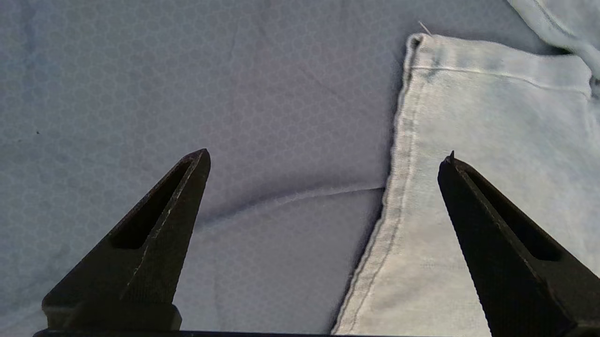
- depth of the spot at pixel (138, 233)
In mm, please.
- 83 mm.
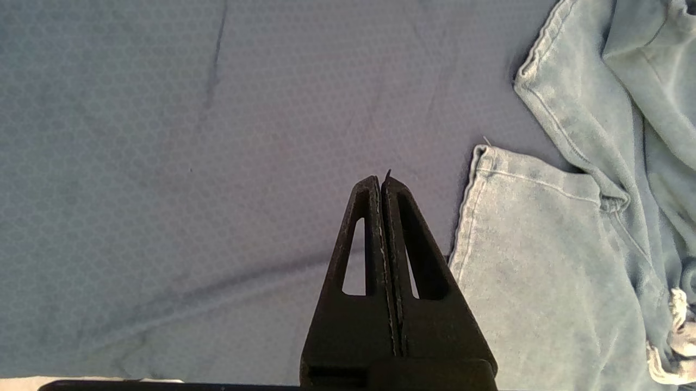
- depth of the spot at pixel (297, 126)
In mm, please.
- 268 mm.
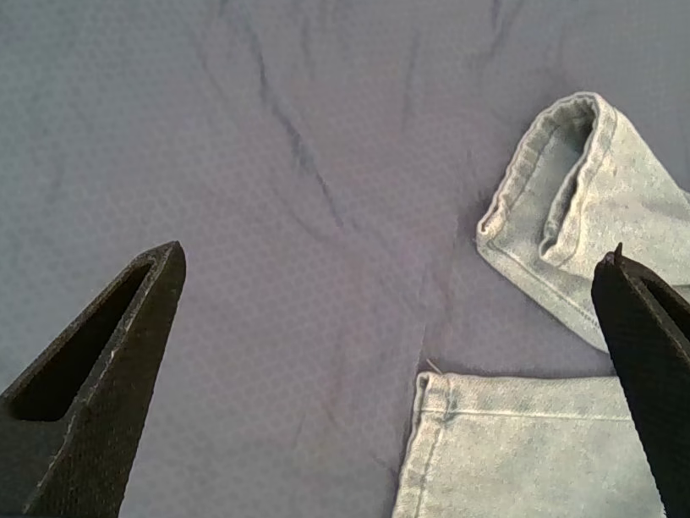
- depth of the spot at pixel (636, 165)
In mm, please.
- 365 mm.
